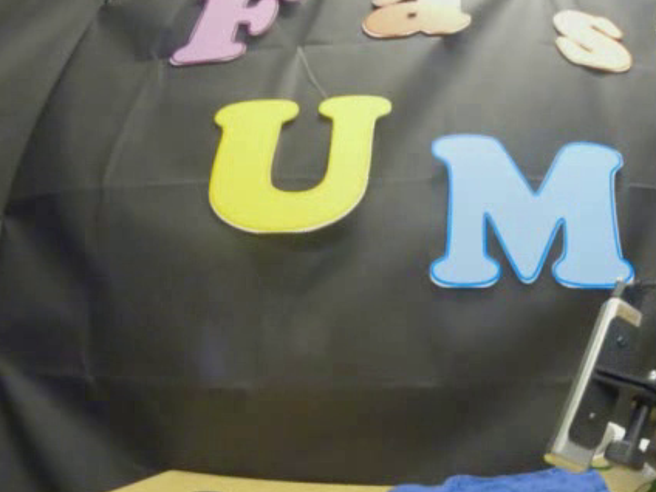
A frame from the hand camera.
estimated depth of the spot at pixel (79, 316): 85.7 centimeters
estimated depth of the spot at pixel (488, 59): 98.0 centimeters
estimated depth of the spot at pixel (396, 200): 89.5 centimeters
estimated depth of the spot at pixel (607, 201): 83.5 centimeters
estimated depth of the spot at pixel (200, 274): 88.6 centimeters
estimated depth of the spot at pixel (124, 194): 93.6 centimeters
